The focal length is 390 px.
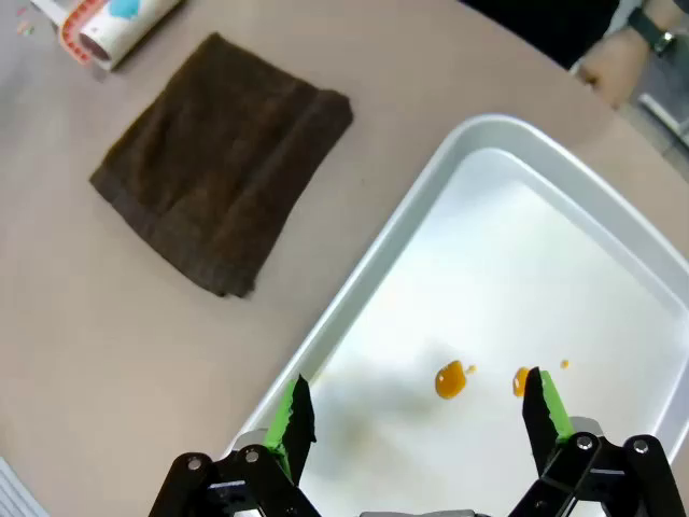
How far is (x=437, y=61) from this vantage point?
27.6cm

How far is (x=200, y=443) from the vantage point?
0.234 meters

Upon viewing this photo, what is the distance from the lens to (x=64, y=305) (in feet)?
0.823

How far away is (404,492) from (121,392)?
20.5cm

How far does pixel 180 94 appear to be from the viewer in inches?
10.36

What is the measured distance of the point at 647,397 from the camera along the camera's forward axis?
0.749ft

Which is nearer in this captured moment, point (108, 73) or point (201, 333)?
point (201, 333)

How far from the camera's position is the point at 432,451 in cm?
23.0

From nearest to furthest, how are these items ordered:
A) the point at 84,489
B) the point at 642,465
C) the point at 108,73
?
1. the point at 642,465
2. the point at 84,489
3. the point at 108,73

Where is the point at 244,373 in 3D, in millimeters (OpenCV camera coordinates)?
(-60, 66, 241)

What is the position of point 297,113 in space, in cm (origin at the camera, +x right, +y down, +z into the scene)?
(-2.9, -10.9, 25.8)

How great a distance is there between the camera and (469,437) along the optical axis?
0.231 m

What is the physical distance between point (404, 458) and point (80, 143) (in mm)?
350

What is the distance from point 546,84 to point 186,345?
1.129 feet

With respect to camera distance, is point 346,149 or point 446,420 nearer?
point 446,420

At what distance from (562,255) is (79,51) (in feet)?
1.356

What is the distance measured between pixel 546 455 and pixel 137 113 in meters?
0.341

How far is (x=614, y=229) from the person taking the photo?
247mm

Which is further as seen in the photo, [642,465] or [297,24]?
[297,24]

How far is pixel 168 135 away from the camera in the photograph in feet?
0.846

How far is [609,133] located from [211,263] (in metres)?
0.332

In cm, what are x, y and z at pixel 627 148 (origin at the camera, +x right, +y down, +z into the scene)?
(24.9, -10.5, 26.3)

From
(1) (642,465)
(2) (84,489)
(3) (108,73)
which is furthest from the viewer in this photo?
(3) (108,73)
